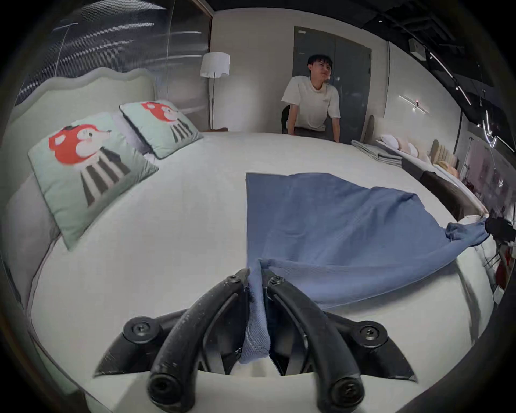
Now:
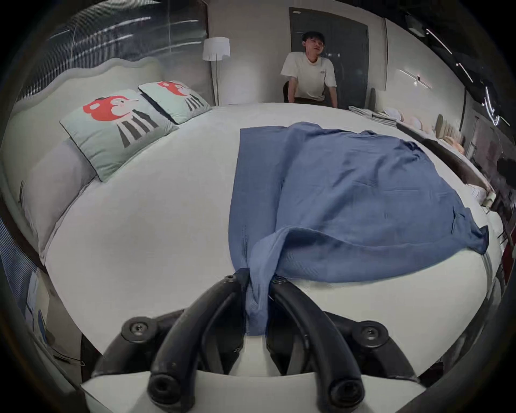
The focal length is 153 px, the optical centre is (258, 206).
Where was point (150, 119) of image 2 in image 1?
[121, 162]
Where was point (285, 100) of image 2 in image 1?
[283, 128]
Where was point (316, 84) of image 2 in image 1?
[319, 113]
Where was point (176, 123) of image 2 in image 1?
[158, 157]
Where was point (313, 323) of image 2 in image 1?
on the gripper
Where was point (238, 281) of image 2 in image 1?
on the gripper
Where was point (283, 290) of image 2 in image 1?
on the gripper
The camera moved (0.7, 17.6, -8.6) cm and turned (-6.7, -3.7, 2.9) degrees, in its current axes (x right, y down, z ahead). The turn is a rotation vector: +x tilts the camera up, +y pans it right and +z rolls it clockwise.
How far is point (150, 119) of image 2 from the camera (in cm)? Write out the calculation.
Match in image 1: (121, 162)
Lens distortion: too large to triangulate
Depth by eye ≈ 42.2 cm
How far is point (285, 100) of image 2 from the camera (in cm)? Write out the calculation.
Match in image 1: (283, 128)
Lens distortion: too large to triangulate
Depth by eye ≈ 139.2 cm
